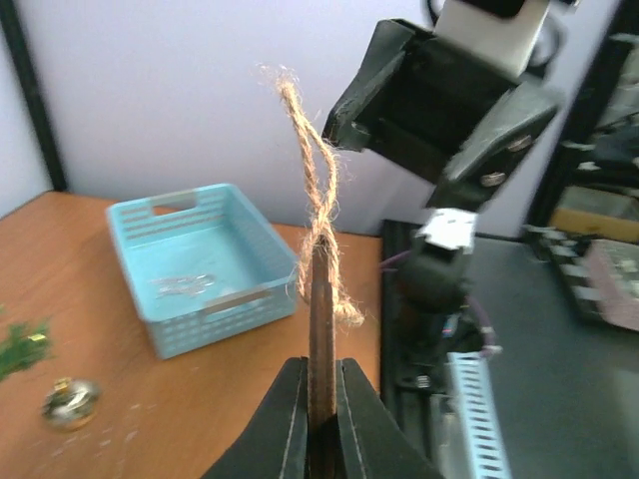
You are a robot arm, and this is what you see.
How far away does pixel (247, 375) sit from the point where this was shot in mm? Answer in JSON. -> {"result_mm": 479}
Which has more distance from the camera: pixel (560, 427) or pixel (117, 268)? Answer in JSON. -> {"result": "pixel (117, 268)"}
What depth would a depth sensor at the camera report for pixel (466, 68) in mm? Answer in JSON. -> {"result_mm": 190}
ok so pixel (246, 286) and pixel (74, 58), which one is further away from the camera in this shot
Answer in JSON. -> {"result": "pixel (74, 58)"}
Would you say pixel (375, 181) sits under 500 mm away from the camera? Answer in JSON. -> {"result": false}
